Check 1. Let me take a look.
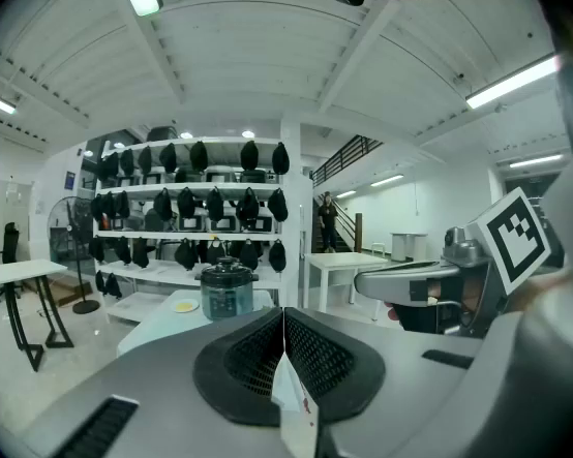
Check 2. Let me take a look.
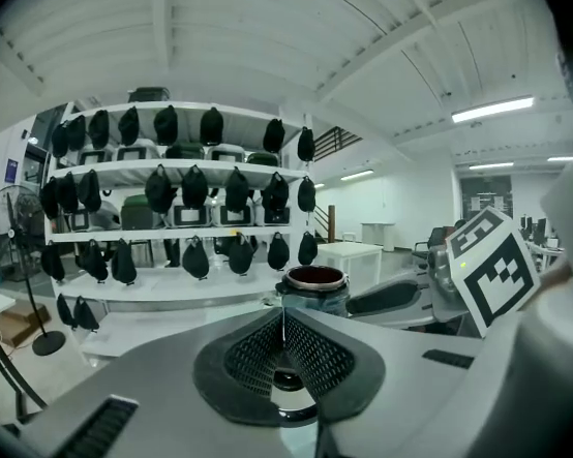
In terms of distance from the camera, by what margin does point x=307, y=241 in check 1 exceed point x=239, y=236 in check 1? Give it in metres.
2.29
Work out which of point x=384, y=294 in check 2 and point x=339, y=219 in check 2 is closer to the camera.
point x=384, y=294 in check 2
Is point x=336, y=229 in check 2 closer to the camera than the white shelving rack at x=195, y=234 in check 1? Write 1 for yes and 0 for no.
0
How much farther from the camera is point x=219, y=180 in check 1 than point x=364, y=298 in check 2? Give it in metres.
1.18
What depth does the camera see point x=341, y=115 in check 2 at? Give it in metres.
2.05
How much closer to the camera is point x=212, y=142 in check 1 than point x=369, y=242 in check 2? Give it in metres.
3.12
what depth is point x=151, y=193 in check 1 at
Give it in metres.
1.22
